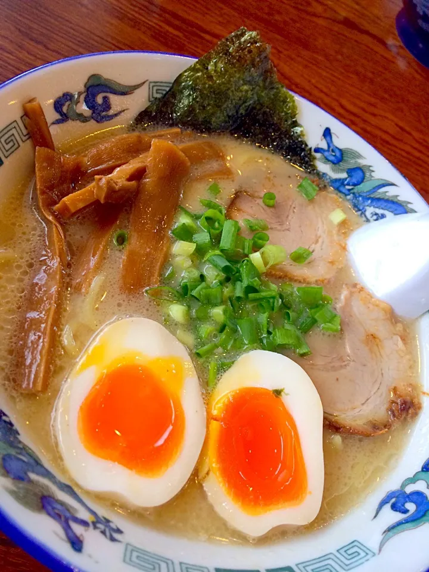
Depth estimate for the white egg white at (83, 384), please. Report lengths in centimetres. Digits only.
18.7
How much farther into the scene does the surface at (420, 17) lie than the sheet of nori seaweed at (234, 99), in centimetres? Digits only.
5.2
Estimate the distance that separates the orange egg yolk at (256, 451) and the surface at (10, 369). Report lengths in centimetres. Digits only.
7.6
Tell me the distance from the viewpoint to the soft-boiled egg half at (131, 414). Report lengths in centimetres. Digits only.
18.4
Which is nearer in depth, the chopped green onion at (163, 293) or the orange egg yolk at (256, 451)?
orange egg yolk
